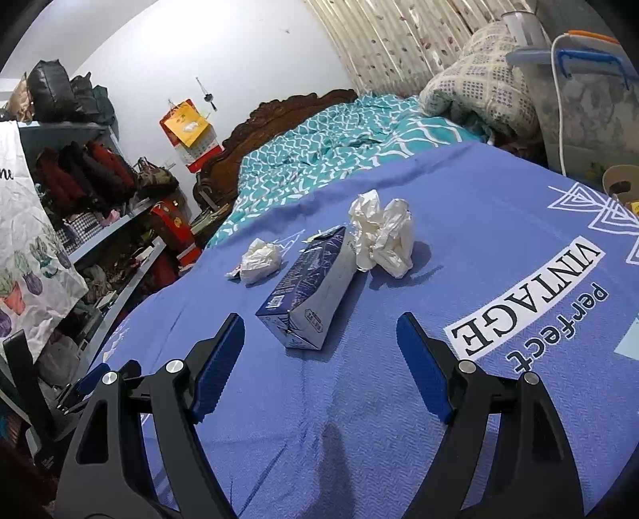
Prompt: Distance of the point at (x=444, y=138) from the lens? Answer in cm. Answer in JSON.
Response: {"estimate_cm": 53.4}

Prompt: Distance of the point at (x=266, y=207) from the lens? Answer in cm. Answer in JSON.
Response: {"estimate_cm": 83.1}

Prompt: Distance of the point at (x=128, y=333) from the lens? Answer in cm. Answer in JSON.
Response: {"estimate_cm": 47.9}

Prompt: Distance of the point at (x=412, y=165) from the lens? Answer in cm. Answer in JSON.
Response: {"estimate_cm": 43.0}

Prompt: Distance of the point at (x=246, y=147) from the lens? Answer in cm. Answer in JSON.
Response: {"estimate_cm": 197.4}

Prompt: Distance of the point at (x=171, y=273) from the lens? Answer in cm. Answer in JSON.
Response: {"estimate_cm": 177.5}

